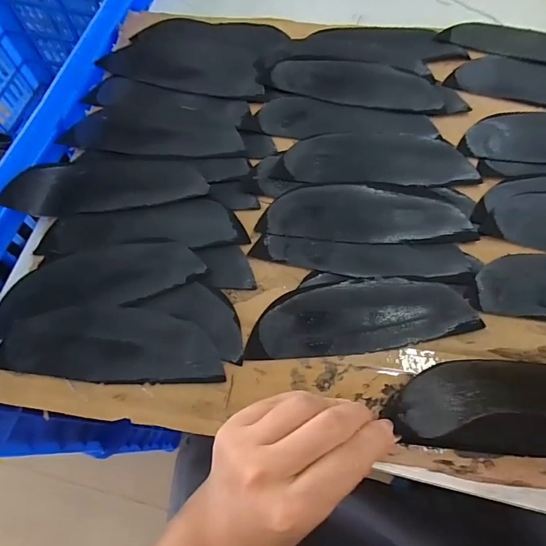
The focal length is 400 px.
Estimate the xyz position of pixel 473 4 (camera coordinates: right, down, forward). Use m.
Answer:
(0.195, -0.262, 0.395)

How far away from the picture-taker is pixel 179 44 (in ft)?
1.163

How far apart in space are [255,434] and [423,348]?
122 mm

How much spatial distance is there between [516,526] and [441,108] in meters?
0.347

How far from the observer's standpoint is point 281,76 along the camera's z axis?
1.113 ft

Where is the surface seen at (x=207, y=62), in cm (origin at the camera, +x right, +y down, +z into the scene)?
(-5.6, -17.9, 34.4)

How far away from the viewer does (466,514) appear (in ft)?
1.144

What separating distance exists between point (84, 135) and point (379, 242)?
0.810 ft

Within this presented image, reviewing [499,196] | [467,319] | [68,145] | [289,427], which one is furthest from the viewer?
[68,145]

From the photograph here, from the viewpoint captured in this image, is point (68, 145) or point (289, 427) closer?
point (289, 427)

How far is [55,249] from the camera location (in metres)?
0.292

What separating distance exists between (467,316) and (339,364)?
8.9 cm

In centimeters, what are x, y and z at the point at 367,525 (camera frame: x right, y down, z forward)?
(8.3, 22.2, 35.6)

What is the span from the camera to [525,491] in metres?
0.231

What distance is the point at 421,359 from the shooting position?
255 millimetres

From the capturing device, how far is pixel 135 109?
33.4cm

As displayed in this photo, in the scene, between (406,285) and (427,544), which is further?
(427,544)

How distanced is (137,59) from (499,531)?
507 millimetres

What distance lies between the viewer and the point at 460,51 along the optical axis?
1.126ft

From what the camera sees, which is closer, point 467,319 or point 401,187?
point 467,319

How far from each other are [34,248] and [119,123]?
4.71 inches

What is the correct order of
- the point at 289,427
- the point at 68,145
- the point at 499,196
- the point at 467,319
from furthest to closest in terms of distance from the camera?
the point at 68,145, the point at 499,196, the point at 467,319, the point at 289,427

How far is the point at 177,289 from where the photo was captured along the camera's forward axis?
277mm
